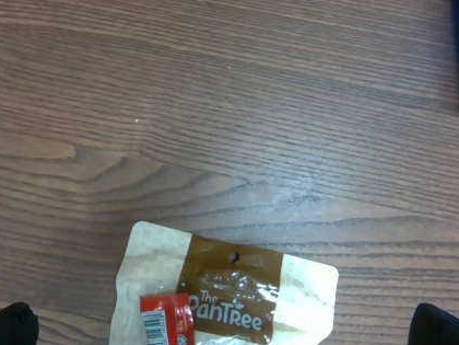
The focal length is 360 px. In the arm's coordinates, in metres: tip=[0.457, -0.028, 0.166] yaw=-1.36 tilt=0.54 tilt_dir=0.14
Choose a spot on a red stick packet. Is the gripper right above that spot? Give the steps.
Red stick packet: pixel (166, 313)
Spot straight below the gripper: (205, 263)
Error right in the image: about -0.026 m
Error up in the image: about -0.031 m
Image right, in the arm's axes = (cos(yaw), sin(yaw)) = (cos(-1.36), sin(-1.36)) = (0.209, -0.978)
Image up, in the arm's axes = (-sin(yaw), cos(yaw)) = (0.978, 0.209)
Move = error right * image right + error up * image up = -0.026 * (0.209, -0.978) + (-0.031) * (0.978, 0.209) = (-0.036, 0.019) m
Target = tip + move = (0.457, -0.028) + (-0.036, 0.019) = (0.421, -0.009) m
Distance to move = sqrt((-0.036)^2 + 0.019^2) = 0.041 m
Lined up (within 0.02 m)? 0.041 >= 0.02, so no
